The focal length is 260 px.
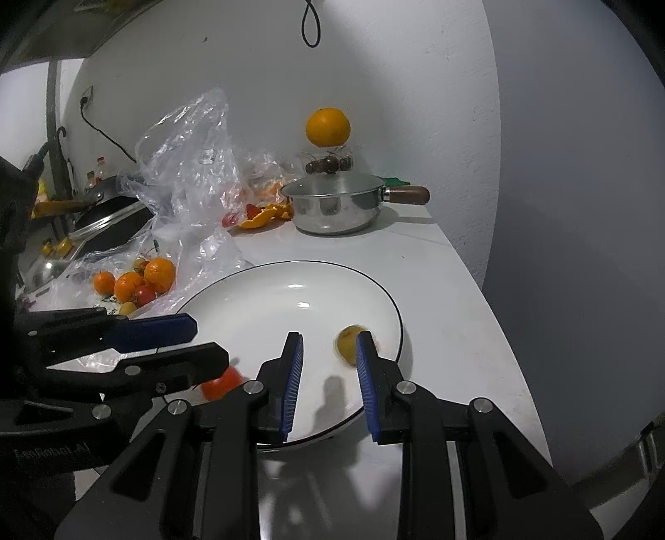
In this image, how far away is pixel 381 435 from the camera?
0.064 metres

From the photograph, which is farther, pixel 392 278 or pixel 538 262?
pixel 538 262

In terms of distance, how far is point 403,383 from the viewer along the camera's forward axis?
0.257ft

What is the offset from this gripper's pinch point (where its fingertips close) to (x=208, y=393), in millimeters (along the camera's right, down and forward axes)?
(-75, 39, 4)

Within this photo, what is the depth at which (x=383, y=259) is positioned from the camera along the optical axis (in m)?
0.298

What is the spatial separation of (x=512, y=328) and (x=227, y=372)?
0.485m

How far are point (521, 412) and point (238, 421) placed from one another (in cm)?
16.2

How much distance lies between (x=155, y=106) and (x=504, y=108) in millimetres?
943

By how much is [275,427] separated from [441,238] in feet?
1.094

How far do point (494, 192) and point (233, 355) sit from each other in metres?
0.724

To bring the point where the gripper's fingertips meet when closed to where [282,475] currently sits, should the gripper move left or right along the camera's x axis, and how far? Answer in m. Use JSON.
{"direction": "left", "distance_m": 0.025}

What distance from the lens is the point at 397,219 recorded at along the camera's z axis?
1.338 feet

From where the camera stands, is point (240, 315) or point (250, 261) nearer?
point (240, 315)

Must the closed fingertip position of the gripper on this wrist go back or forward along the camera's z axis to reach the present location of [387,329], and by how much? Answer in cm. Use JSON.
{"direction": "forward", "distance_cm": 3.5}

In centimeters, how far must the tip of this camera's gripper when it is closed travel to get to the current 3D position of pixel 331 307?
8.5

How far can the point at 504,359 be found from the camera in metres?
0.148

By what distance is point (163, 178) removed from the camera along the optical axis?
0.374 m

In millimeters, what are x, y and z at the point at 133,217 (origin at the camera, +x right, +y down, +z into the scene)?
(-423, -119, 429)

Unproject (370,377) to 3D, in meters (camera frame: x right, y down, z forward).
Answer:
(0.015, 0.038, 0.085)

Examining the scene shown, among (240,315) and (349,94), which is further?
(349,94)

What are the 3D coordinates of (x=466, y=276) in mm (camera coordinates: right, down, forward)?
(148, 5, 245)

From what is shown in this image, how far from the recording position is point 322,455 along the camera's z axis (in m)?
0.114

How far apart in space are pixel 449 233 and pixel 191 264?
64.5 cm

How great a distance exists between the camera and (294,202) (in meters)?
0.363

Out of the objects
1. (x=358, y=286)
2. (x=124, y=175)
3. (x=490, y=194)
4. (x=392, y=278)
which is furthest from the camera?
(x=490, y=194)

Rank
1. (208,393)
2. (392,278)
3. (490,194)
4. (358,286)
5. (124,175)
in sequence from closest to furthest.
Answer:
(208,393), (358,286), (392,278), (124,175), (490,194)

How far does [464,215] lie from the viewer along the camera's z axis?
62.7 cm
